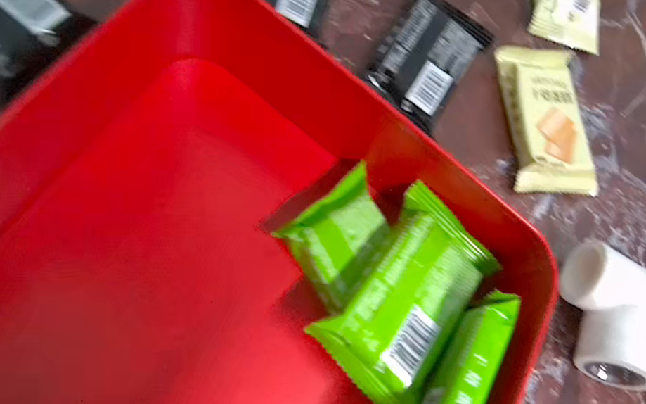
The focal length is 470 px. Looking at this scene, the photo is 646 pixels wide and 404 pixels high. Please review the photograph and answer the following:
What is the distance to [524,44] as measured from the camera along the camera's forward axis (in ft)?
0.990

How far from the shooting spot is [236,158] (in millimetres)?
217

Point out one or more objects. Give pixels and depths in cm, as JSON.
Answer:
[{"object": "storage box", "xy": [117, 284], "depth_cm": 18.8}]

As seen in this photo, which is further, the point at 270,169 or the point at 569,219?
the point at 569,219

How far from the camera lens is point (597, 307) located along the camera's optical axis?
231mm

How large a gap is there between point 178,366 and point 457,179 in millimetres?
130

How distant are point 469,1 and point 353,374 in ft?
0.748

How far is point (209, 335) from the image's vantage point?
19.1 centimetres

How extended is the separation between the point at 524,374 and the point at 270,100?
154 millimetres

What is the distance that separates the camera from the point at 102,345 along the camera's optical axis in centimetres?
18.0

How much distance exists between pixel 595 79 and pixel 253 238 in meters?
0.257

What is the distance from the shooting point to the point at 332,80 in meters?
0.189

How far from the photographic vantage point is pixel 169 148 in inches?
8.25

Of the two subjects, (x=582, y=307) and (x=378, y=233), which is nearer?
(x=378, y=233)

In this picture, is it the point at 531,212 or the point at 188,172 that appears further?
the point at 531,212

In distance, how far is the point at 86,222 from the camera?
19.2 centimetres

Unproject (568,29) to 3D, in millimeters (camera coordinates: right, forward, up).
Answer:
(164, 310, 107)

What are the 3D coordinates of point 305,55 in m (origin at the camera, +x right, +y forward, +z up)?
(-0.006, 0.186, 0.052)
